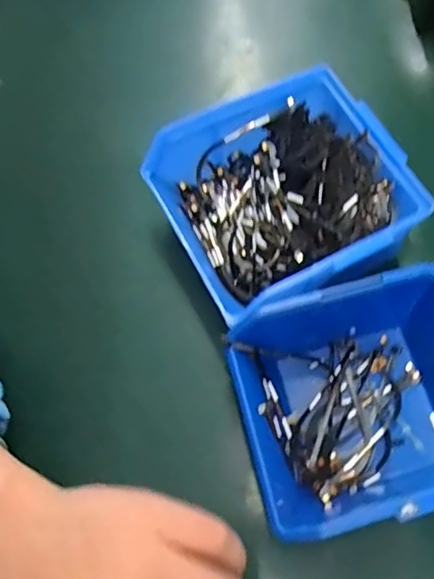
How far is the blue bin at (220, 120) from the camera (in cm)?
34.4
